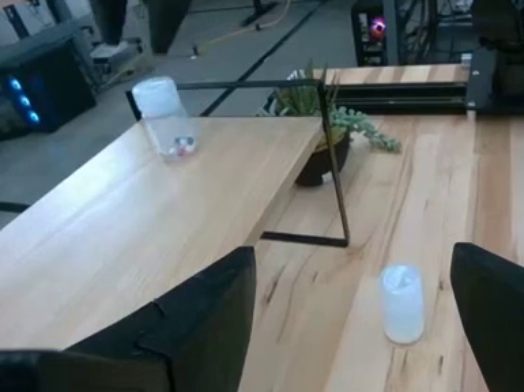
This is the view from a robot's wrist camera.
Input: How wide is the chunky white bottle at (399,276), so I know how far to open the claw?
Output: Roughly 3.0 centimeters.
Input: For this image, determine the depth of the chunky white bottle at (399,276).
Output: It's about 33.6 centimeters away.
